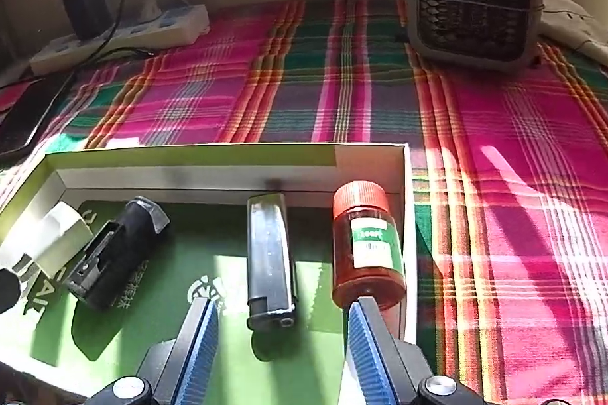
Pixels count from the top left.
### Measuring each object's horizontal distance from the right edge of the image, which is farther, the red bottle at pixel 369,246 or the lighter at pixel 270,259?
the lighter

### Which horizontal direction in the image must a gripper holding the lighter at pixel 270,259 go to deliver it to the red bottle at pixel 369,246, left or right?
right

